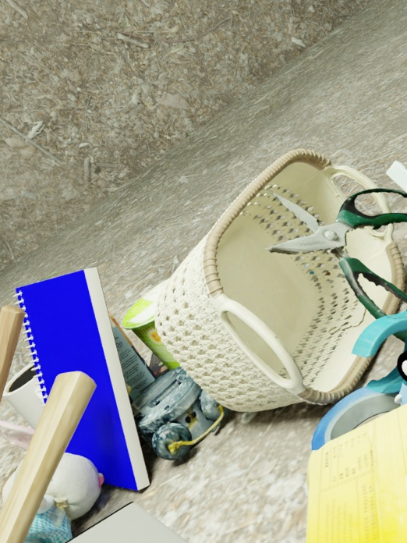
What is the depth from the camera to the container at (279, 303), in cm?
65.9
